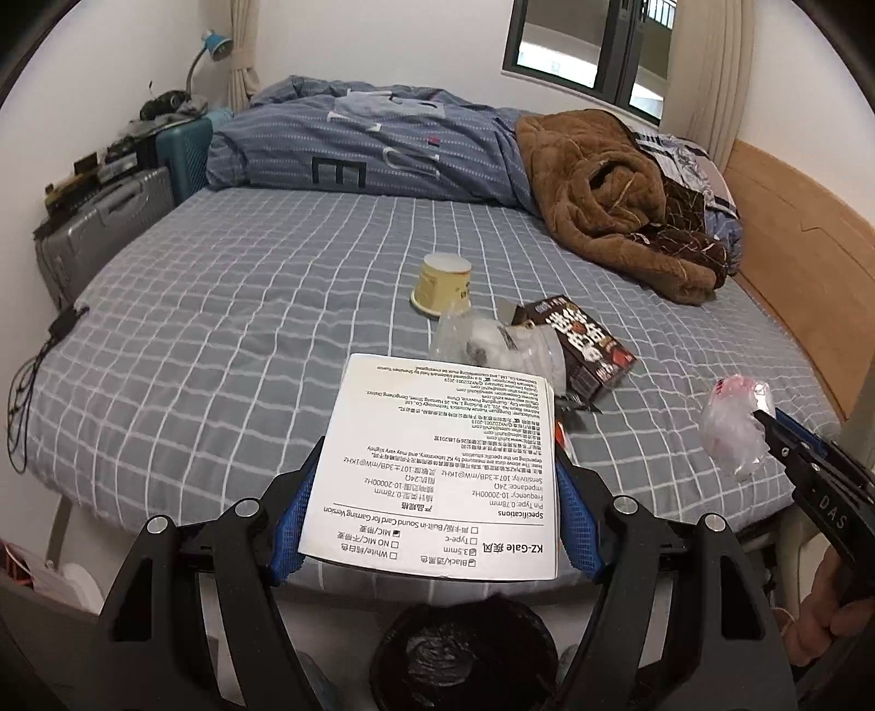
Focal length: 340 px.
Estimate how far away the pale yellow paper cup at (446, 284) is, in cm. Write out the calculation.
True span ≈ 6.9 cm
Edges: (417, 284), (469, 285)
Span in pixels = √((469 - 417)² + (285 - 284)²) = 52 px
Distance = focal length · true span / span in pixels = 340 · 6.9 / 52 = 45.1 cm
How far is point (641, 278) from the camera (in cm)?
67.1
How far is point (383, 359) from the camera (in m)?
0.114
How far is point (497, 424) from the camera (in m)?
0.101
